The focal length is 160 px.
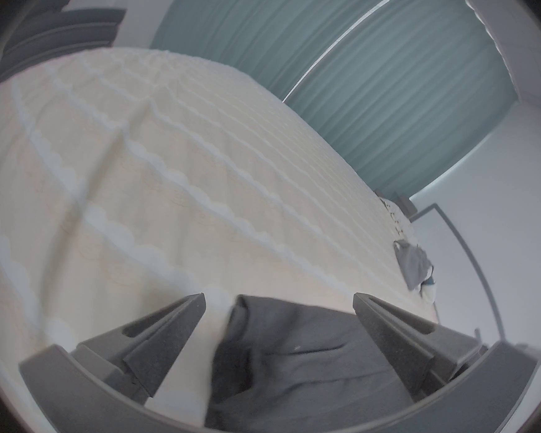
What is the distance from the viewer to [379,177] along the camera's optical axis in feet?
4.925

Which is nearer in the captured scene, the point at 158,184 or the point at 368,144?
the point at 158,184

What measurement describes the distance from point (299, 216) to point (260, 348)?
183mm

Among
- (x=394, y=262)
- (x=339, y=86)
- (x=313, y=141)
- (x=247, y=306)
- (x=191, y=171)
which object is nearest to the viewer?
(x=247, y=306)

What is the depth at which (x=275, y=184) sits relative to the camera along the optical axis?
0.831 ft

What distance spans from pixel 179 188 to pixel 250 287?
11.3 cm

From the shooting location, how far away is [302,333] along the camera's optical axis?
0.420 feet

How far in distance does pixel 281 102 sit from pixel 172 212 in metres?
1.036

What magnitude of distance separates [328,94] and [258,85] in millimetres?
720

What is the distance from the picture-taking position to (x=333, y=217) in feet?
1.077

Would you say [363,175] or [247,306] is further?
[363,175]

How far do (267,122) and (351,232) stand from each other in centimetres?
37.0

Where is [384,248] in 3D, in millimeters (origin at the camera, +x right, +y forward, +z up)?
(413, 496, -117)

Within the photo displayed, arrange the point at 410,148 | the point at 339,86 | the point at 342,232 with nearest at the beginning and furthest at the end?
1. the point at 342,232
2. the point at 339,86
3. the point at 410,148

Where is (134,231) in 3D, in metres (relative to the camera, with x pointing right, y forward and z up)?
(-0.100, 0.098, -0.010)

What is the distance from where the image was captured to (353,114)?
46.80 inches

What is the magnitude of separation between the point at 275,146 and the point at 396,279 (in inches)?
21.48

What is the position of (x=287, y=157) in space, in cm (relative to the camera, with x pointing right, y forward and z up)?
(3.6, 34.8, 13.3)

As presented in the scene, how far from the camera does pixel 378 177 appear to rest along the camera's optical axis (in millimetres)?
1504

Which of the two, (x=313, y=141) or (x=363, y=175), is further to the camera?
(x=363, y=175)

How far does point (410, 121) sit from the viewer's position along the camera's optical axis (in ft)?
3.437

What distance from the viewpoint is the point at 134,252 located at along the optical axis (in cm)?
9.2

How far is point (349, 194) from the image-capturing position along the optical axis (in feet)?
1.755
